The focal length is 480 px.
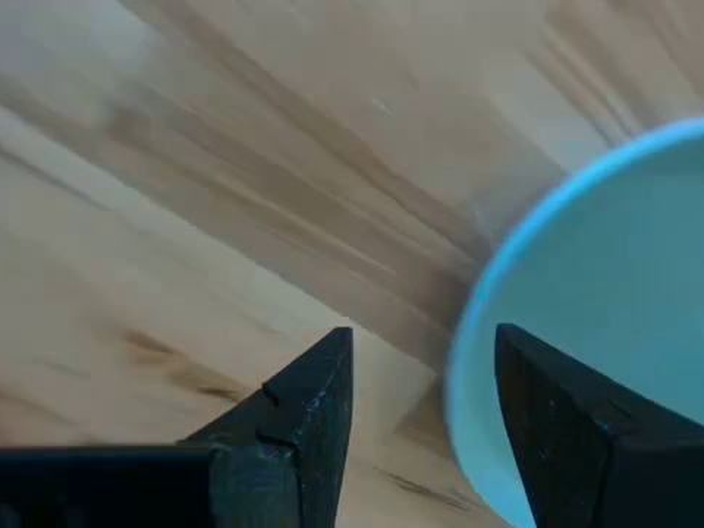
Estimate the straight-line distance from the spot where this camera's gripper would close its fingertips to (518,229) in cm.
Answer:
7.0

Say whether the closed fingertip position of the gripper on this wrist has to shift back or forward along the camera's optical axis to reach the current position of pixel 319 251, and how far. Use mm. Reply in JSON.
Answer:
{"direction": "forward", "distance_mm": 58}

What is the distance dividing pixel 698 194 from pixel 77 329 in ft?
0.75

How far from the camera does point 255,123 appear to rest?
5.90 inches

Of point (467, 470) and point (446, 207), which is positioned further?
point (467, 470)

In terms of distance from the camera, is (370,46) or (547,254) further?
(547,254)

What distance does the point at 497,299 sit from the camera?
0.17 meters

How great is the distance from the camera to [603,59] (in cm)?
15.0

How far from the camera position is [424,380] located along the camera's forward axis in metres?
0.19

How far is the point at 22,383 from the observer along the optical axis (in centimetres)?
17.5

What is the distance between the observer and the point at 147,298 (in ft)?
0.55

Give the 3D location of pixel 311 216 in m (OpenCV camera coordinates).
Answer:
(-0.013, -0.016, 0.162)

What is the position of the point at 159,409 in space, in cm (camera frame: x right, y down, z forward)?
(-7.3, 5.6, 18.4)

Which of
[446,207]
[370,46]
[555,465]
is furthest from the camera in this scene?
[446,207]

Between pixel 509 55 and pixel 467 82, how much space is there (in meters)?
0.02

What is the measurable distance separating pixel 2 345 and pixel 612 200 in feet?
0.72

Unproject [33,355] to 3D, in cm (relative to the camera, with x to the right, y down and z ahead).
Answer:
(-11.1, 3.2, 17.2)

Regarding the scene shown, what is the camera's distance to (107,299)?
16.7 cm

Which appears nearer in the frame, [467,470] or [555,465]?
[555,465]

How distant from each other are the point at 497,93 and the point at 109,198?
0.13m

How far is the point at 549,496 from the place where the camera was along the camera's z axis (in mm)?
77

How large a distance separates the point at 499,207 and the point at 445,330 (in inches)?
2.02

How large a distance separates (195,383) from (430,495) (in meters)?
0.12

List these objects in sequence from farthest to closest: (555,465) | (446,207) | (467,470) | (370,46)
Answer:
1. (467,470)
2. (446,207)
3. (370,46)
4. (555,465)

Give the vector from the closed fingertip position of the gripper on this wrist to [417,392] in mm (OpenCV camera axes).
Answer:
(9, 33, 83)

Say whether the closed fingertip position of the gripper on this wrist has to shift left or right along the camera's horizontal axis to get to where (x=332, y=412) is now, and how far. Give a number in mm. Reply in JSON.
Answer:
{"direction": "left", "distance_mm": 20}

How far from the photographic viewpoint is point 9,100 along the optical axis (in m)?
0.14
